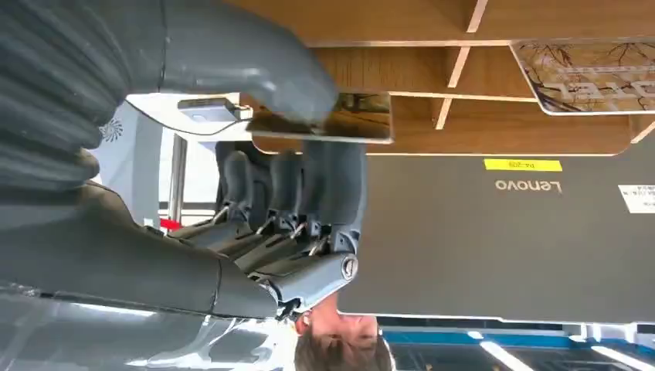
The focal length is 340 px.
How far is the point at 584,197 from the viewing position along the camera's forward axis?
0.29 meters

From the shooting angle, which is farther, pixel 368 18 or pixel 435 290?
pixel 435 290

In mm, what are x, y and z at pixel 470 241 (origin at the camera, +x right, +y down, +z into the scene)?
(121, 45, 282)

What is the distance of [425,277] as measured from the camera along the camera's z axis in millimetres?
270

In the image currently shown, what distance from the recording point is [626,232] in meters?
0.28

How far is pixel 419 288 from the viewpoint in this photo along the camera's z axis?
0.873 feet

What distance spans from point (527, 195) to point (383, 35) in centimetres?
24.6

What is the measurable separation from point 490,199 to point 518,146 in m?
0.15

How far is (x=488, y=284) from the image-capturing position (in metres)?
0.27

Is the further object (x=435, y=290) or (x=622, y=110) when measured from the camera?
(x=435, y=290)

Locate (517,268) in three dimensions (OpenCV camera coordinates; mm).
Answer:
(154, 65, 270)

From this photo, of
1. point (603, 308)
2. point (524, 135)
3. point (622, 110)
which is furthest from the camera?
point (603, 308)

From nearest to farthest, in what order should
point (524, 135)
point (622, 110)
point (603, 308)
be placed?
point (622, 110) < point (524, 135) < point (603, 308)

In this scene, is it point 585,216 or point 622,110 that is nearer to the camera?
point 622,110

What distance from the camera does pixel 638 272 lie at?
264mm

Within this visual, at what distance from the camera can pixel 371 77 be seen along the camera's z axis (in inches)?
5.61

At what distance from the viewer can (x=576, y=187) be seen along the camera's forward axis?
11.79 inches

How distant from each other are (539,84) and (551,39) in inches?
0.93

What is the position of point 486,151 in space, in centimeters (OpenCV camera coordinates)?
(7.7, -1.8, 16.2)

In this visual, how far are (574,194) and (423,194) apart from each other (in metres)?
0.13

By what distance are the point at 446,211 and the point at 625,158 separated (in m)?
0.18

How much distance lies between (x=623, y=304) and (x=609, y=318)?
1.7cm

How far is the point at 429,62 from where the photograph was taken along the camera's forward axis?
0.14 meters
